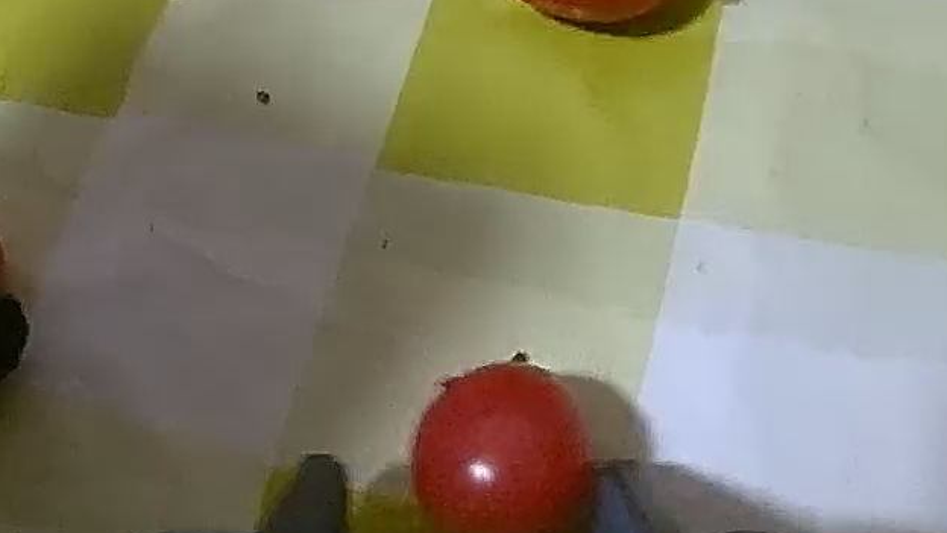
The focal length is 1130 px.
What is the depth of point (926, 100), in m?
0.190
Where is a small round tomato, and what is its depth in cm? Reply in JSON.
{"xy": [503, 459], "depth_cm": 13.7}
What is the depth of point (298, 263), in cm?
19.8
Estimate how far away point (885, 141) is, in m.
0.188
